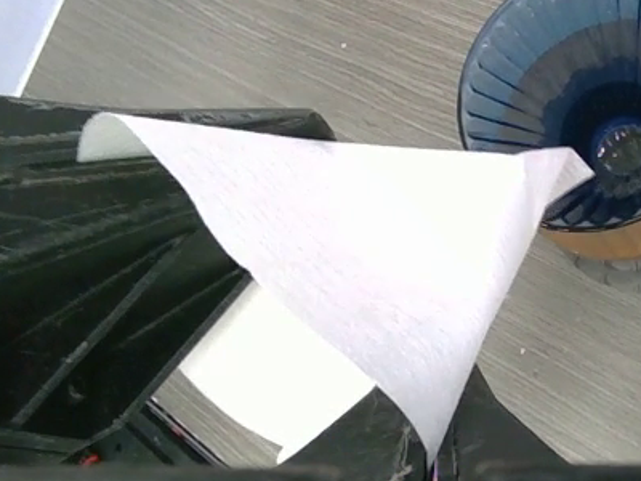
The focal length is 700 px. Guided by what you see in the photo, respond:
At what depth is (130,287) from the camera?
0.448 ft

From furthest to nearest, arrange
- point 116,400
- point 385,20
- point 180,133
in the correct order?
point 385,20 > point 116,400 > point 180,133

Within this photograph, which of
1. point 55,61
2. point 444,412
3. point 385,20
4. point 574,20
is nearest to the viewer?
point 444,412

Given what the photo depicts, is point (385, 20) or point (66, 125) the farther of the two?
point (385, 20)

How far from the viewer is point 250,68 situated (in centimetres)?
52.5

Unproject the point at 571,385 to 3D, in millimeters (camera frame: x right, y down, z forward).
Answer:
(137, 80, 361)

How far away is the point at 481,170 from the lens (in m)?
0.131

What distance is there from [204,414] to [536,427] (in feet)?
0.774

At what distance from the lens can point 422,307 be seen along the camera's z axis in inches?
4.22

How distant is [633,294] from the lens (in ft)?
1.149

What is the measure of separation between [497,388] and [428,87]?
0.635ft

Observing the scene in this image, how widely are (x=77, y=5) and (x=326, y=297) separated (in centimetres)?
61.1

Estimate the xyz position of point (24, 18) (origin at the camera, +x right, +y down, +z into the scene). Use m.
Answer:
(-0.257, -0.197, 0.682)

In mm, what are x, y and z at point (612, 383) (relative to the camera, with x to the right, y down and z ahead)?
(156, 77, 348)

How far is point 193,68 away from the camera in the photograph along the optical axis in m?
0.557

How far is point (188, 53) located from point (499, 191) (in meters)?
0.472

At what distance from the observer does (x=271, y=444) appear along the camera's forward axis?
1.513 feet

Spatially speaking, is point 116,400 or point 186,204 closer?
point 186,204

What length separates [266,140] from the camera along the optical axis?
0.122m

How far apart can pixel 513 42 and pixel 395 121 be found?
200 millimetres

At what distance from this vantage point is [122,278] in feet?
0.449

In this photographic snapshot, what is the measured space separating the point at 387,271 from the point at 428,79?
1.163 feet

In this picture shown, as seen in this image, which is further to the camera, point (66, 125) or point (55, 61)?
point (55, 61)
